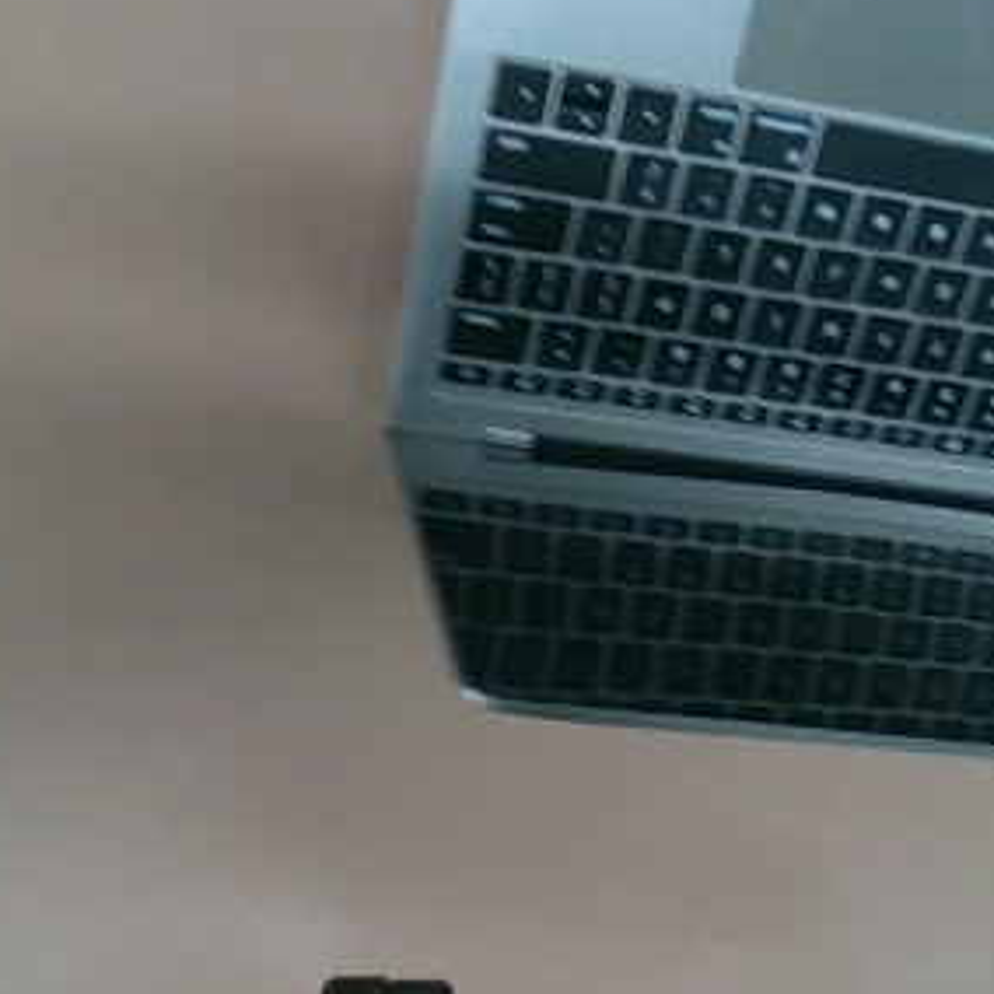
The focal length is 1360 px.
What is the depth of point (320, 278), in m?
0.415
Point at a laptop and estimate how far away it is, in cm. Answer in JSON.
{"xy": [915, 138], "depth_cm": 40.8}
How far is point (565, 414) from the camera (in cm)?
44.0
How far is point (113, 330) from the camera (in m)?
0.416
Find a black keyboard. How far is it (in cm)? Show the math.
Location: (687, 253)
Endpoints: (847, 438), (904, 139)
Apparent span = sqrt((904 - 847)^2 + (438 - 139)^2) = 304 px
Real span: about 9.7 cm
Depth = focal length * real span / apparent span = 1360 * 9.7 / 304 = 43.4 cm
